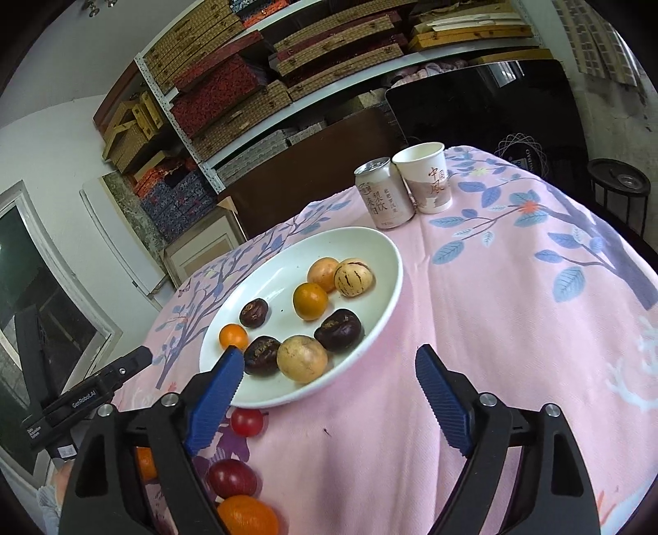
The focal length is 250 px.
- how far is the darker red fruit at 231,478 from the small red tomato at 247,421 in real life
Measure in cm. No need to be exact. Use a full sentence.
- The small red tomato at 247,421 and the darker red fruit at 231,478 are 6 cm apart.
- Work out how far the paper cup at 426,175 is from the camera's viewpoint. Measure in cm. No need to be exact. Use a full sentence.
- From where the picture was taken, the paper cup at 426,175 is about 28 cm away.
- From where this photo was taken, how far away is the drink can at 385,194, in cm? No need to be exact. Use a full sentence.
- The drink can at 385,194 appears at a camera distance of 31 cm.
- What distance separates the small red tomato at 247,421 from the camera, in cm? No need to be exact. Use a full sentence.
- The camera sees the small red tomato at 247,421 at a depth of 18 cm.
- How far back from the lens is the darker red fruit at 231,478, in cm? No need to be exact. Use a full sentence.
- The darker red fruit at 231,478 appears at a camera distance of 13 cm.
- Please give distance of the paper cup at 426,175 from the drink can at 385,194. Measure in cm. No need to be exact. Use a full sentence.
- Going straight from the paper cup at 426,175 to the drink can at 385,194 covers 6 cm.
